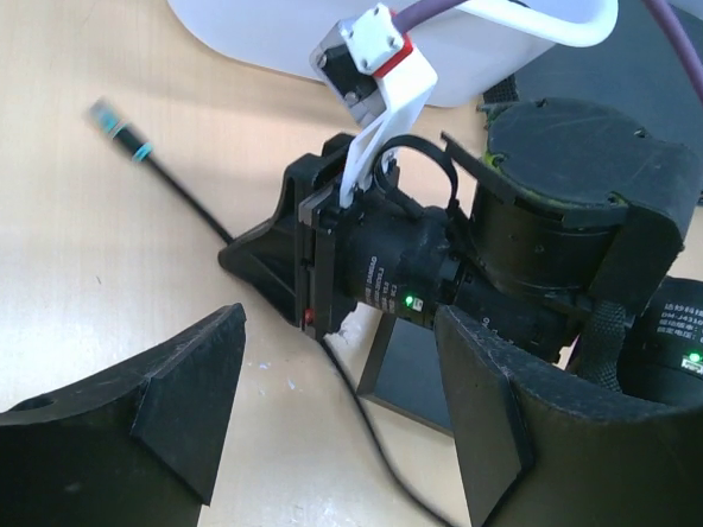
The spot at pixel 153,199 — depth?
11.9 inches

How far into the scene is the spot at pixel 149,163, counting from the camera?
12.1 inches

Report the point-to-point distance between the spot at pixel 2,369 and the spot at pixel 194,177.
6.1 inches

